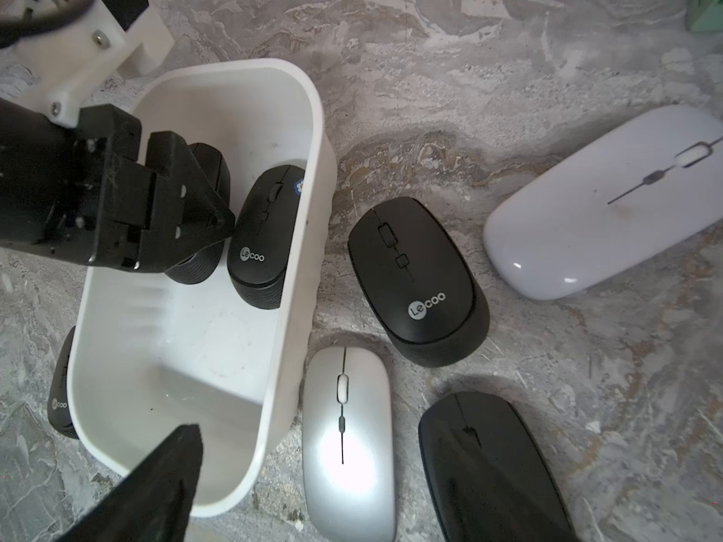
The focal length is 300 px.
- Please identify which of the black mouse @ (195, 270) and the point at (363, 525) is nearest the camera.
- Looks like the point at (363, 525).
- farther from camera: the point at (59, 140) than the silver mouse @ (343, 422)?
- no
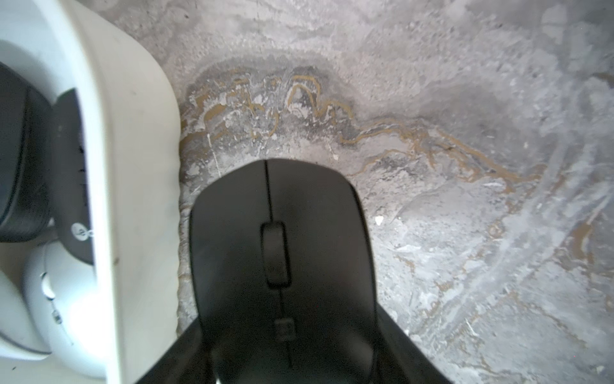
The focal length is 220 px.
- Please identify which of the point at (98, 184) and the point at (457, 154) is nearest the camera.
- Looks like the point at (98, 184).
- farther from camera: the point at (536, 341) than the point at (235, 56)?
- yes
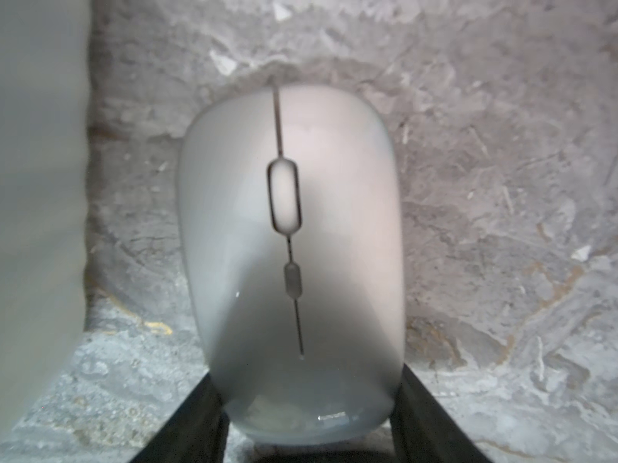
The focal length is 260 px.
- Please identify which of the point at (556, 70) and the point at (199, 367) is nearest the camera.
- Looks like the point at (556, 70).
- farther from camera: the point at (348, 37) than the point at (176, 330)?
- no
